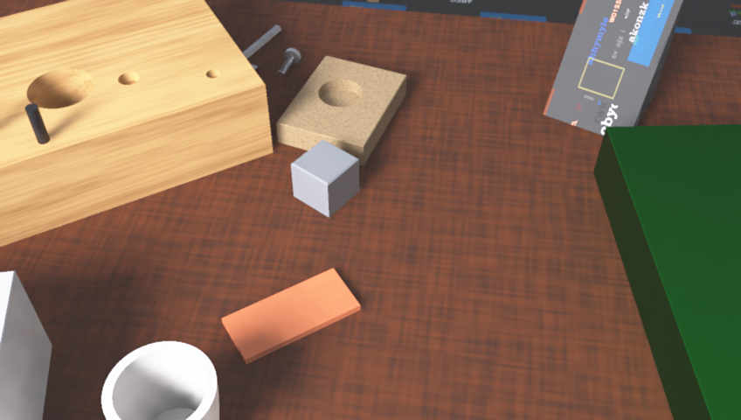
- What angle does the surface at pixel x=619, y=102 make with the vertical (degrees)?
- 33°
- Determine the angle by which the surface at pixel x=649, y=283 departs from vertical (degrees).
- 0°
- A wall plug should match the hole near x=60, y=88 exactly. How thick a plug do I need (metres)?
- 0.038 meters
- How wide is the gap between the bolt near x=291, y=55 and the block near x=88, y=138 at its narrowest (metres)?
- 0.033 meters
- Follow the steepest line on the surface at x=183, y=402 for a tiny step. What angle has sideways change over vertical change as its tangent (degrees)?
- 9°
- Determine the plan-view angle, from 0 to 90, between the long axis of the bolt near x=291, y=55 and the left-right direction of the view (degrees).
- 71°
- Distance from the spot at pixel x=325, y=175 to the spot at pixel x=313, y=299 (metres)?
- 0.074 meters
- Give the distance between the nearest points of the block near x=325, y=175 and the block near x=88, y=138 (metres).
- 0.037 meters
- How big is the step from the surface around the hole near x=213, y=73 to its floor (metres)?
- 0.005 meters
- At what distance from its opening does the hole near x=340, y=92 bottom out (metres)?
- 0.009 meters
